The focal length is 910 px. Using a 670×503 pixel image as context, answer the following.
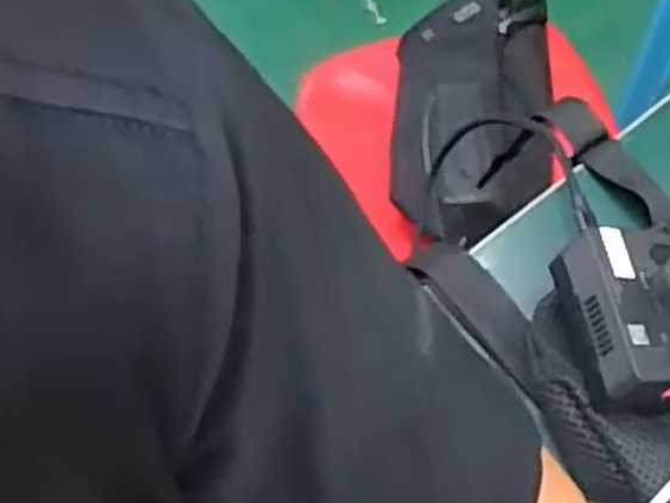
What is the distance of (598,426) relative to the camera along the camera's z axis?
14.95 inches

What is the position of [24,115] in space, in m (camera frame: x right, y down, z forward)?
(-0.049, -0.022, 0.167)

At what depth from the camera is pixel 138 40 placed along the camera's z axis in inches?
7.34

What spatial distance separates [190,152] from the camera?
0.19 m

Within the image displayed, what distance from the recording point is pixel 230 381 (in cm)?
20.8

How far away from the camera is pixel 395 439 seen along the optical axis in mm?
269

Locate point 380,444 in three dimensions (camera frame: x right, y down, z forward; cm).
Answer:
(1.4, 5.7, 26.7)

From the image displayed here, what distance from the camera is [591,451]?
15.20 inches

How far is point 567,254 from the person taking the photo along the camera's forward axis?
403mm

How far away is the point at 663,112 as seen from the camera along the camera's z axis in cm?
48.8

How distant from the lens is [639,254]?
398 mm
